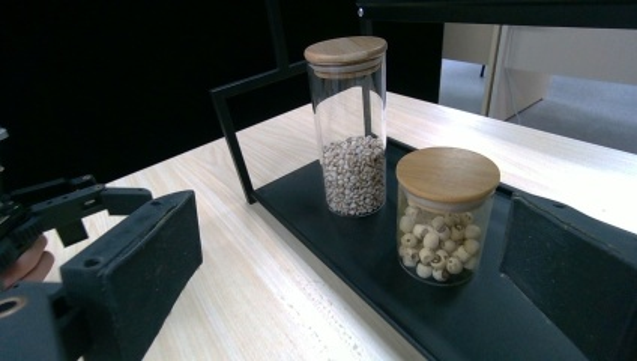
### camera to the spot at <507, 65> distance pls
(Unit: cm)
166.9 centimetres

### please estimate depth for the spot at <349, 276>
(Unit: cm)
30.1 centimetres

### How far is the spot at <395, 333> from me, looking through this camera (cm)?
25.3 centimetres

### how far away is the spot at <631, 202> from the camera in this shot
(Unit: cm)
32.7 centimetres

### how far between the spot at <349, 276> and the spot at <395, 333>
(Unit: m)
0.065 metres

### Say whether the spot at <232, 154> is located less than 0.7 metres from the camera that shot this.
Yep

